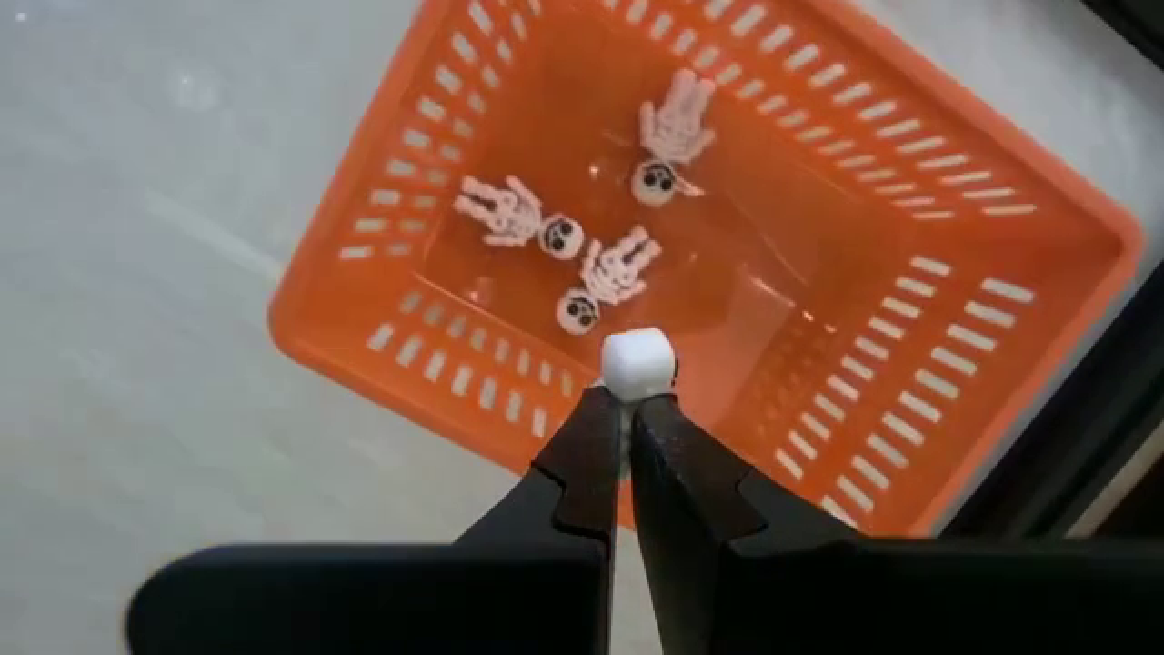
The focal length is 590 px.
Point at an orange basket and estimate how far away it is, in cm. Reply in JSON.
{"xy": [1019, 273], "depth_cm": 14.3}
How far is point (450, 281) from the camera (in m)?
0.17
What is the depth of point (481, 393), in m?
0.14
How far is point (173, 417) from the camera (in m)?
0.18
